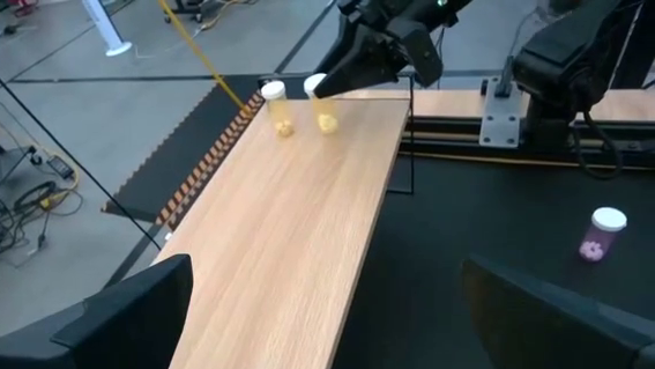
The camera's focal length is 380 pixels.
Prompt: If the camera swivels sideways, in which direction, right or left, does the pink shelf bottle at column 607, row 219 get centred before it is lost?
Response: Right.

Prompt: Leave the rightmost of the two items and take the other. Which one gets taken, the white-capped yellow bottle at column 274, row 88 or the pink shelf bottle at column 607, row 219?
Response: The white-capped yellow bottle.

